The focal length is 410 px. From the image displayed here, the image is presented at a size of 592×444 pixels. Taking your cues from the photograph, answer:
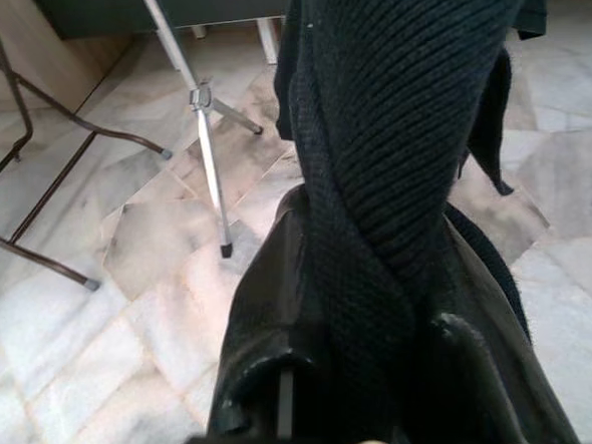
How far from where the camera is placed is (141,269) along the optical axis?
1.00 m

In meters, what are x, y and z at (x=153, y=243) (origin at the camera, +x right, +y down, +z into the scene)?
(-0.367, 0.054, 1.041)

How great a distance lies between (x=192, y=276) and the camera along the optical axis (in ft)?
3.13

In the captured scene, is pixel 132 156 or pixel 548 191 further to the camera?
pixel 132 156

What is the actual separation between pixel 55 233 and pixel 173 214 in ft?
1.16

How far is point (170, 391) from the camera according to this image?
79.8 cm

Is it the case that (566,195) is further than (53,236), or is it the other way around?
(53,236)

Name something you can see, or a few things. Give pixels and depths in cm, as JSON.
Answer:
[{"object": "knit cloth", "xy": [397, 178], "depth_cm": 5.6}]

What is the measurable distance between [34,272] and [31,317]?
142 millimetres

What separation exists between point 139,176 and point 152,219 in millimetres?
196

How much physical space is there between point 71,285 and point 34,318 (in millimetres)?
107

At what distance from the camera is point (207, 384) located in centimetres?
79.1

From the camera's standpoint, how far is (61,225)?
115.2 centimetres

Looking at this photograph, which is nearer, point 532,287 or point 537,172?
point 532,287

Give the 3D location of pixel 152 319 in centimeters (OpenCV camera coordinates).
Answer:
(-32.0, 21.7, 90.5)

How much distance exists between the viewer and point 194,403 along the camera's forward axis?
0.78 meters

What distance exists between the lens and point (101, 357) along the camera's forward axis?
2.861 ft

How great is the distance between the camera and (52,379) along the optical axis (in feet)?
2.83
